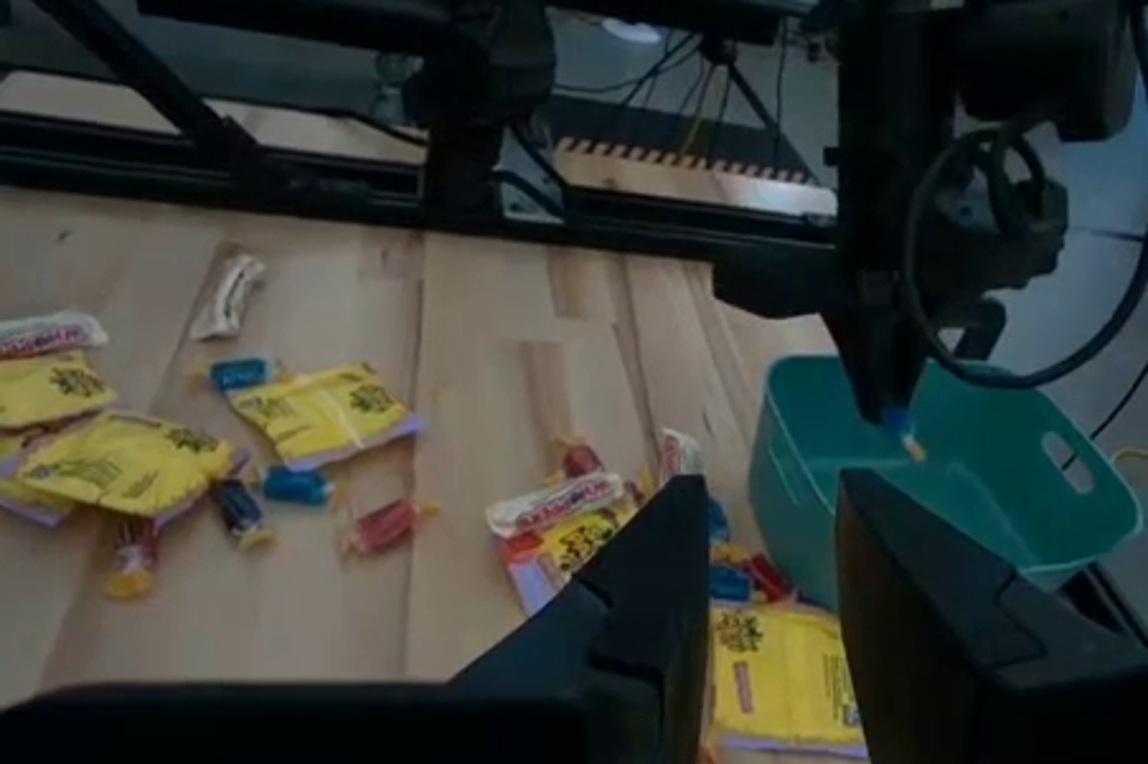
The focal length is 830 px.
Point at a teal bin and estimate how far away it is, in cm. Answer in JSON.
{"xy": [1040, 513], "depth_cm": 51.9}
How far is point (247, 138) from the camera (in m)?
0.589
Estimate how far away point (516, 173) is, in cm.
67.5
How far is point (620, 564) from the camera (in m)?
0.078
